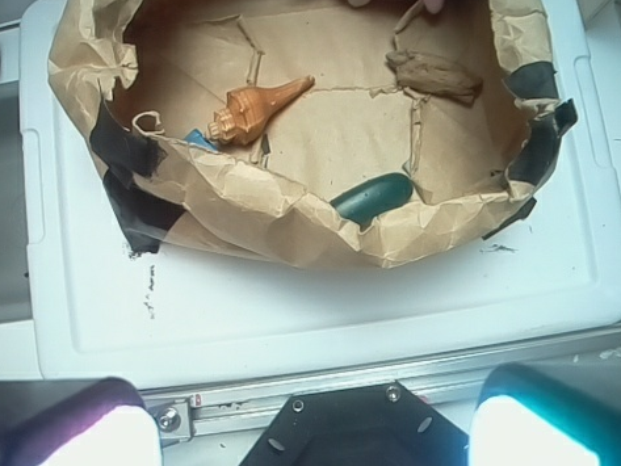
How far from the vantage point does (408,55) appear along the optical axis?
0.29 meters

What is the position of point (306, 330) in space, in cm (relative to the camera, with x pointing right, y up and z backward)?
(-0.3, -6.3, -27.9)

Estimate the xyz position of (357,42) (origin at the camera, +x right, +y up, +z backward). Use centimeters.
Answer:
(3.2, 13.1, -30.0)

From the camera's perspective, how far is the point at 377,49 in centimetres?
29.9

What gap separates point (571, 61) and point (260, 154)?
23.1 cm

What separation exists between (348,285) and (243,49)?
0.18 m

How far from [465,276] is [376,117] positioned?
0.397ft

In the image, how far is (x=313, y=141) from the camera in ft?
0.95

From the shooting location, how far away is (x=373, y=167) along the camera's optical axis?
11.31 inches

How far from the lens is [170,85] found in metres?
0.29

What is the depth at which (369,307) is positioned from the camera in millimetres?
282

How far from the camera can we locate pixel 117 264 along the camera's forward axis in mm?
283

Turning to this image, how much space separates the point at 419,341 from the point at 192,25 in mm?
265

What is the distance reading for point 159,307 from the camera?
0.919ft

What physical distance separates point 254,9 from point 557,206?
250 millimetres

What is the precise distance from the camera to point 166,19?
0.30m

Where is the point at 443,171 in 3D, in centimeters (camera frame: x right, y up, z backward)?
(8.7, 4.1, -28.7)

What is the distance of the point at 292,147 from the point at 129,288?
143mm
